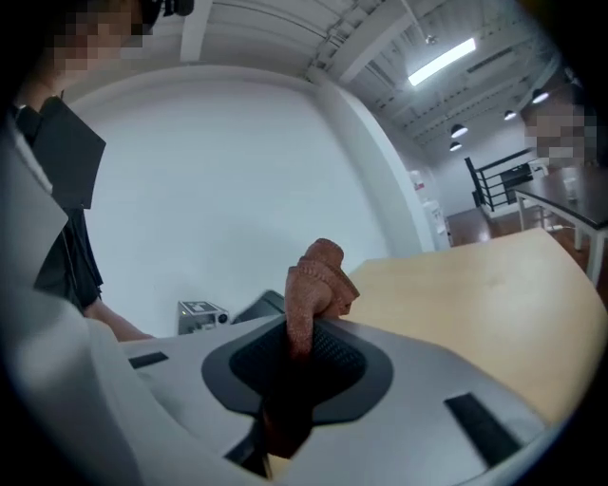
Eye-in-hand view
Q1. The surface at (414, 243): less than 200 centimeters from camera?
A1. Yes

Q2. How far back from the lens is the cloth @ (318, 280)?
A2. 10.0 centimeters

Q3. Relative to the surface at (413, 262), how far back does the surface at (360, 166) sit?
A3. 62.8 centimeters

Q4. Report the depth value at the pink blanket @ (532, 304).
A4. I'd need a view that shows the pink blanket, and this one doesn't.

